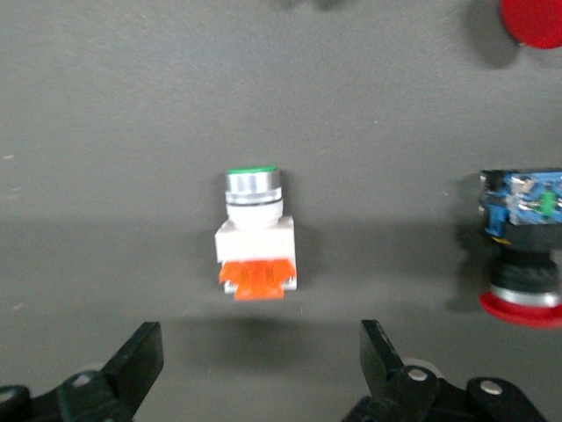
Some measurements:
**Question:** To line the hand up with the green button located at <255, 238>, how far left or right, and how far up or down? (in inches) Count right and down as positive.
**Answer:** [-0.1, -2.0]

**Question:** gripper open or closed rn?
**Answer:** Open

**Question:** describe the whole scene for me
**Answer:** A wrist camera looks down at a plain grey surface with several push-button style parts on it. One with a white and orange body lies near the middle, another with a blue and black body is at the right edge, and a red round part is cut off at the top right corner. Two black gripper fingers reach in from the bottom.

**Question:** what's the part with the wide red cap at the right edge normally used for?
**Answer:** It looks like a push-button switch, normally pressed by hand to control or stop a machine.

